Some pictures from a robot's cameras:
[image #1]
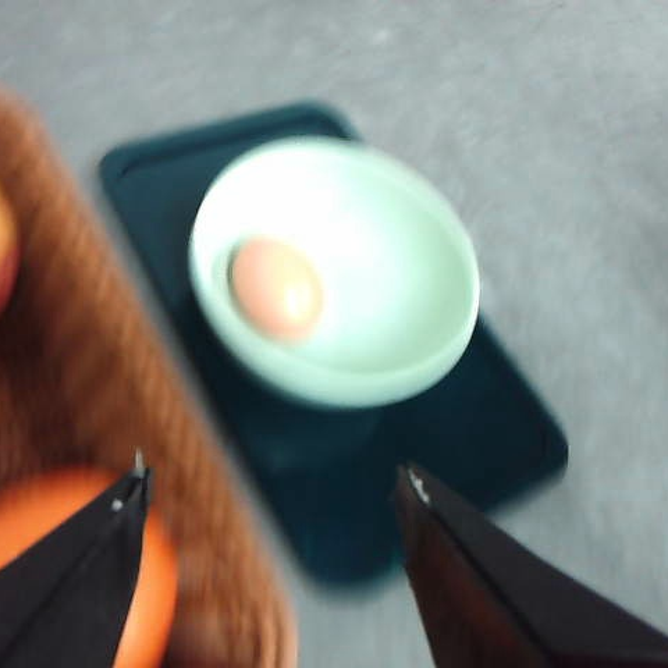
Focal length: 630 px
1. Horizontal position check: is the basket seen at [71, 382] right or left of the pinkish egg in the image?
Left
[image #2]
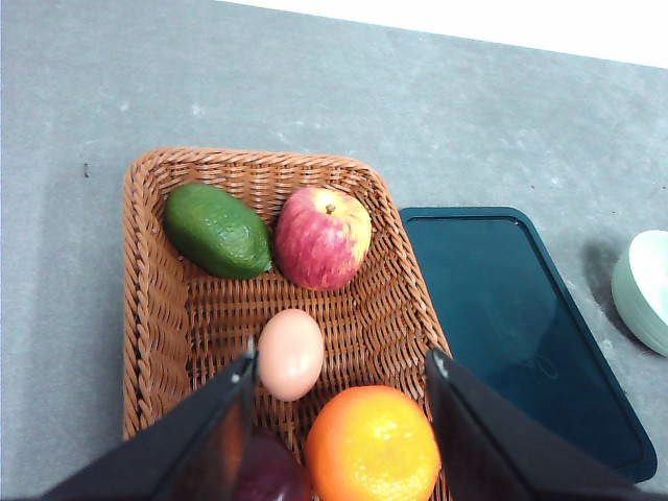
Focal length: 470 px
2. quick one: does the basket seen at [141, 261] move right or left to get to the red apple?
Right
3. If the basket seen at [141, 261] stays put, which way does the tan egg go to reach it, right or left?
Left
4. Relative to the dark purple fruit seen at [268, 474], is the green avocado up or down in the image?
Up
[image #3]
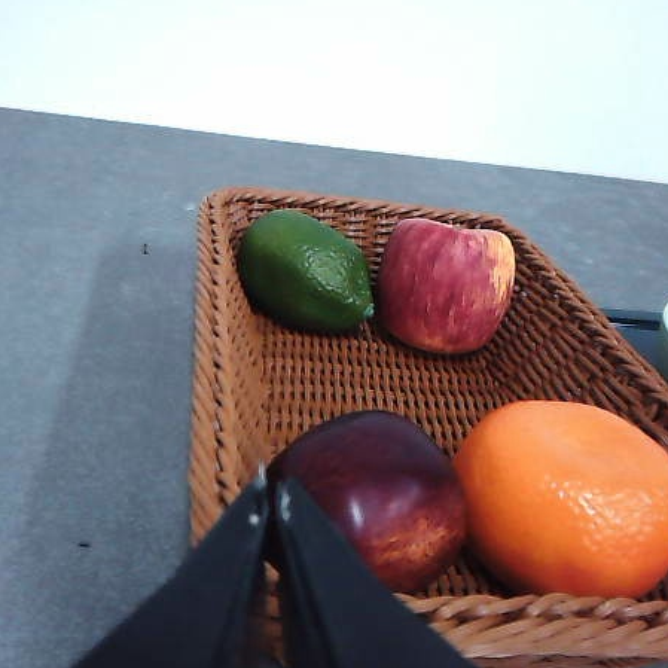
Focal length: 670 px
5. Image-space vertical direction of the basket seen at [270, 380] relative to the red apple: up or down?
Down
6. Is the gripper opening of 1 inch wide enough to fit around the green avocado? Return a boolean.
False
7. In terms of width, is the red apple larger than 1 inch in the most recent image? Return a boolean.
True
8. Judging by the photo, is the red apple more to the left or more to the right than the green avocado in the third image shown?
Right
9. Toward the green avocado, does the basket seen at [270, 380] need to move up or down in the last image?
Up
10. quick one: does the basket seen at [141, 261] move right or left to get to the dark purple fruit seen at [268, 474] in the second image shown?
Right
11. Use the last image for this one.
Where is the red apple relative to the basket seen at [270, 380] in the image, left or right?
Right
